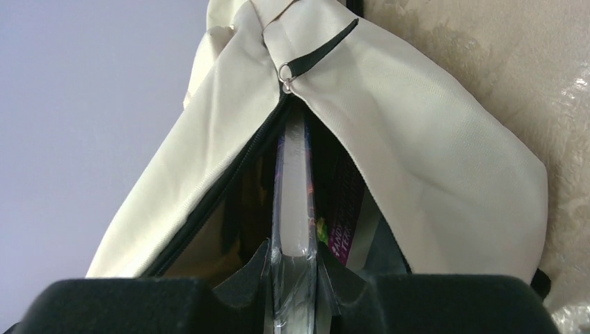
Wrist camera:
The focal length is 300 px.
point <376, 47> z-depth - 19.1 centimetres.
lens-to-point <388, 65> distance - 18.5 centimetres.
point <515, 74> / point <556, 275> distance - 11.8 centimetres.
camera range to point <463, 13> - 20.4 centimetres.
